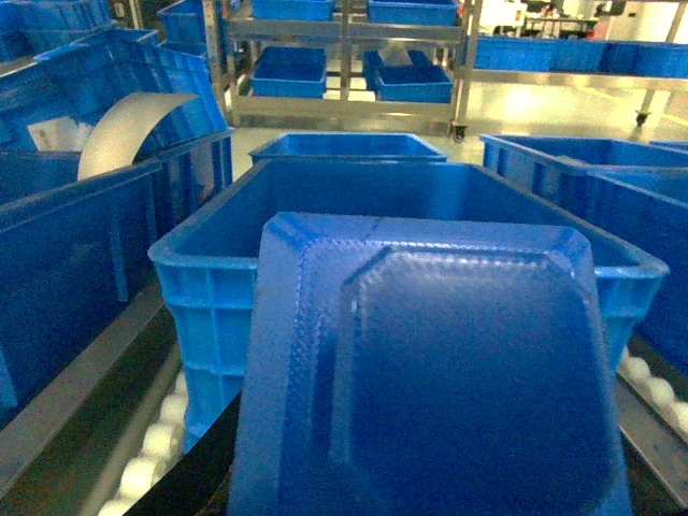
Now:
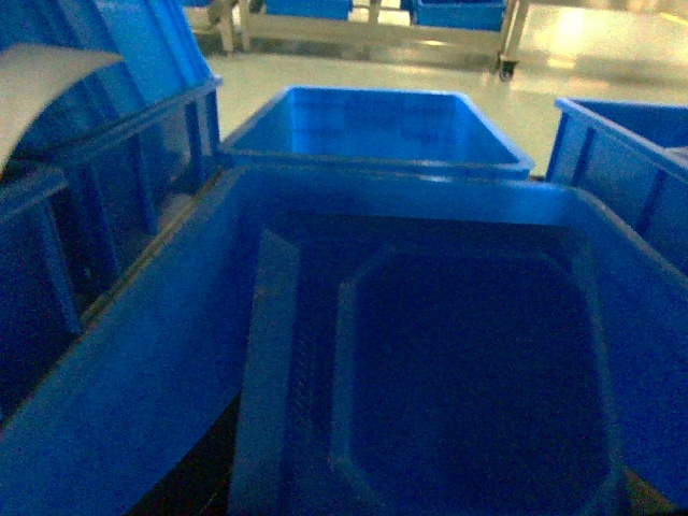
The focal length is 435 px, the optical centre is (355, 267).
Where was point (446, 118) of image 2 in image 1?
[401, 150]
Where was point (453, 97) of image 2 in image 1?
[405, 136]
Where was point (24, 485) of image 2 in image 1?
[216, 219]
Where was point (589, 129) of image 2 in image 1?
[500, 149]
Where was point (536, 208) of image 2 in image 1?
[452, 177]
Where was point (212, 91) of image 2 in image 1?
[228, 137]
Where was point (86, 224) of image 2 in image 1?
[163, 203]
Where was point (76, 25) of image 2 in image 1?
[159, 84]
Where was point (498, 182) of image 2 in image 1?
[426, 162]
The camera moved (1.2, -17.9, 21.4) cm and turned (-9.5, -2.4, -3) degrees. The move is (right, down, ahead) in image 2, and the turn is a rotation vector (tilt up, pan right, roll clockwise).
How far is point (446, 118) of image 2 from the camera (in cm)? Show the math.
Same point in image 1: (401, 150)
Lens distortion: small
Without the rotation = (401, 150) rotated by (9.5, 2.4, 3) degrees = (431, 71)
Shift in y = 71 − 118 = -47 px
Pixels from centre = 71 − 267 = -196 px
Depth = (focal length × move down − pixels from centre × move ahead) ÷ shift = (435 × (-17.9) − (-196) × 21.4) ÷ (-47) = (-7786.5 − (-4194.4)) ÷ (-47) = -3592.1 ÷ (-47) = 76.4 cm
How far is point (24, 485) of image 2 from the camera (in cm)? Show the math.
Same point in image 1: (216, 219)
Lens distortion: small
Without the rotation = (216, 219) rotated by (9.5, 2.4, 3) degrees = (236, 138)
Shift in y = 138 − 485 = -347 px
Pixels from centre = 138 − 267 = -129 px
Depth = (focal length × move down − pixels from centre × move ahead) ÷ shift = (435 × (-17.9) − (-129) × 21.4) ÷ (-347) = (-7786.5 − (-2760.6)) ÷ (-347) = -5025.9 ÷ (-347) = 14.5 cm
